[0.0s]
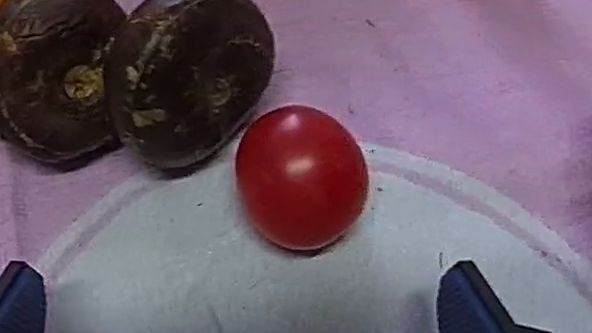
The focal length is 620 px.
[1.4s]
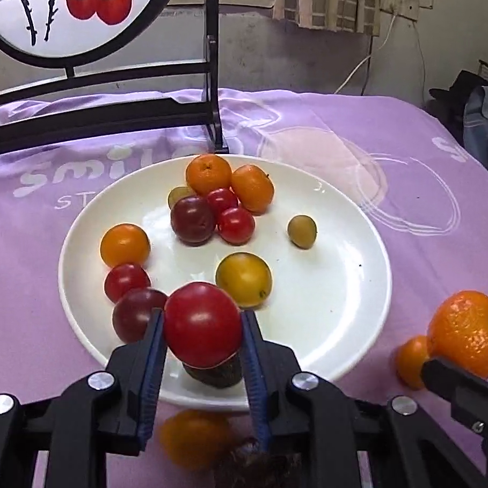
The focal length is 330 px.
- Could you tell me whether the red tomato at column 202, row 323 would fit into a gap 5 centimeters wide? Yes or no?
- Yes.
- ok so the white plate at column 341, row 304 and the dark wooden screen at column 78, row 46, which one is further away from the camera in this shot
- The dark wooden screen.
